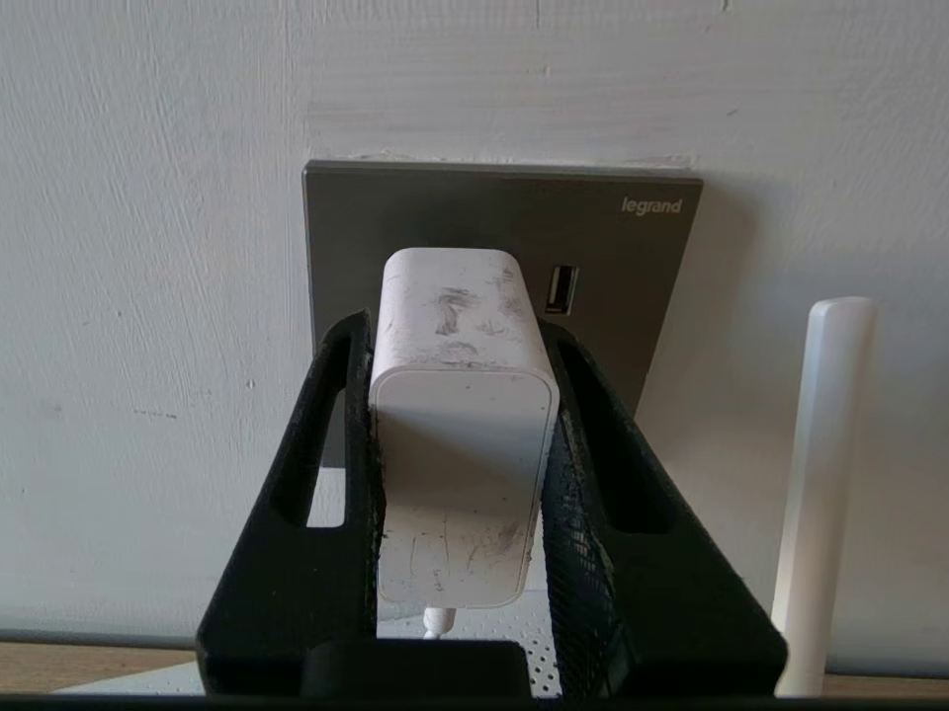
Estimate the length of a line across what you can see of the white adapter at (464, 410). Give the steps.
Real size: about 7.2 cm
Opposite edges: (464, 249), (464, 608)
Apparent size = 608 - 249 = 359 px
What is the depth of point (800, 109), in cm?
13.8
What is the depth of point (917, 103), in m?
0.137
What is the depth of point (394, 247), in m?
0.151
